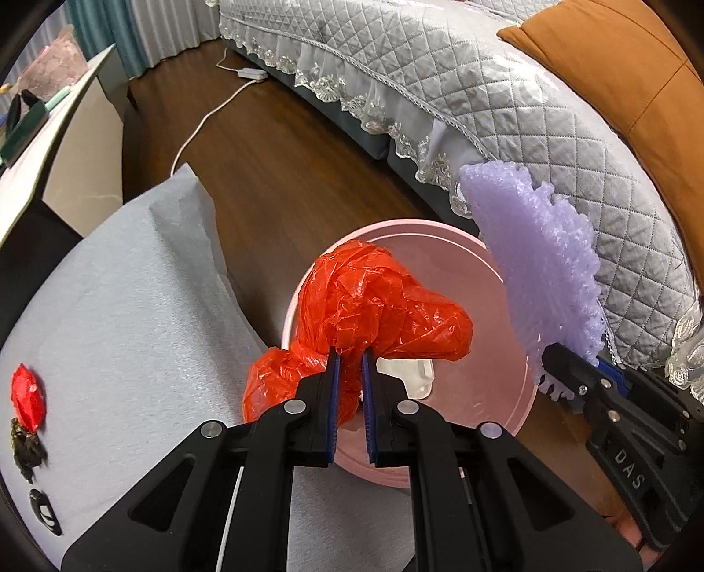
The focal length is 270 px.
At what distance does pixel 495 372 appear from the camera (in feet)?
0.898

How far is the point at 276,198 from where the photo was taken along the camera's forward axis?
591 millimetres

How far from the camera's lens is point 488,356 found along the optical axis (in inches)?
11.65

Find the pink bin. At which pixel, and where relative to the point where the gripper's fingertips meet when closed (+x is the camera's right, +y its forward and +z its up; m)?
(519, 387), offset (0.170, 0.093, -0.068)

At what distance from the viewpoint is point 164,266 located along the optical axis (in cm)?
19.2

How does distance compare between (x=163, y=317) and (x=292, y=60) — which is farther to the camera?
(x=292, y=60)

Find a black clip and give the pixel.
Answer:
(44, 510)

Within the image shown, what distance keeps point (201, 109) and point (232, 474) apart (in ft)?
3.621

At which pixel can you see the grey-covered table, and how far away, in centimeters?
[123, 334], 16.5 centimeters

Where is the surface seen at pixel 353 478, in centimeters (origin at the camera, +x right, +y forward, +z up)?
(0.0, 18.4, -15.9)

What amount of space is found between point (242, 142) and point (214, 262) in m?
0.578

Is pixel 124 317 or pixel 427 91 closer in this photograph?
pixel 124 317

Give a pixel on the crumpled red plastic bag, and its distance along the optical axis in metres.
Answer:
(378, 303), 0.106 metres

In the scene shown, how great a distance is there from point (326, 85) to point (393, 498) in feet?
2.354

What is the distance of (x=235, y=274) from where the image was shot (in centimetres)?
52.1

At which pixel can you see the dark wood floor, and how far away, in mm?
(273, 176), 614 mm

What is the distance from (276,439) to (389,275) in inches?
2.83

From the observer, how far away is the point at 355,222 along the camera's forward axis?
58.0 cm

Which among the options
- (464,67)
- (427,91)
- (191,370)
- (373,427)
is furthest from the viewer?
(427,91)

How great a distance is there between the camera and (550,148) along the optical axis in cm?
22.2

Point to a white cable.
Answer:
(196,130)

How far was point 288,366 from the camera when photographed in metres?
0.134

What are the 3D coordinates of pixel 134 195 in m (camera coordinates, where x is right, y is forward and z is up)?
(-0.649, 0.576, 0.274)
